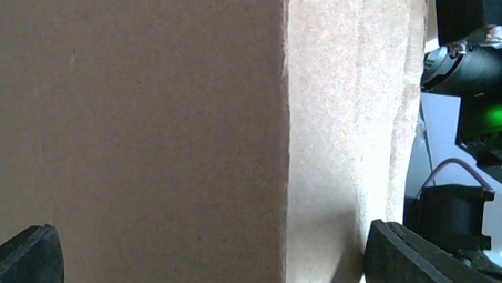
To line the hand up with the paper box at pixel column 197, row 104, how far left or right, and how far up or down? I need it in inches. Just 0.1 inches left and 1.2 inches up.
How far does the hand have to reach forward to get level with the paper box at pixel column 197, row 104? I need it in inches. 0.5 inches from the fingertips.
